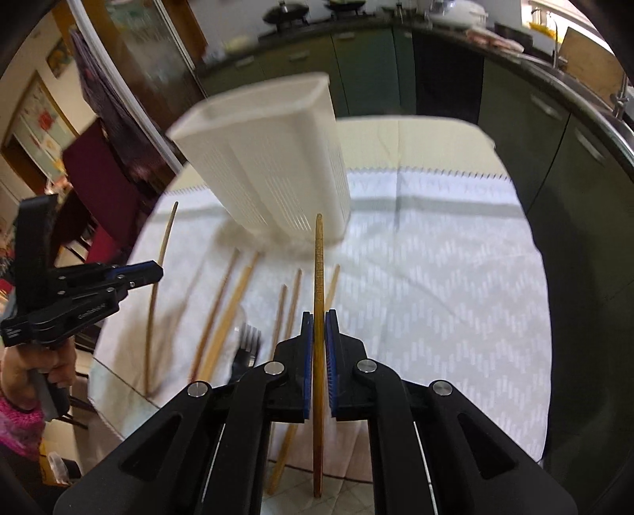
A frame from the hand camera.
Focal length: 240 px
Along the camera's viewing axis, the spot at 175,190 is forty-one centimetres out.
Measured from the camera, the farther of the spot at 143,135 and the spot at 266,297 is the spot at 143,135.
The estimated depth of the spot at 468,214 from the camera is twenty-three centimetres.
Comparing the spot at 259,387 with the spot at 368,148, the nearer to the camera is the spot at 259,387.
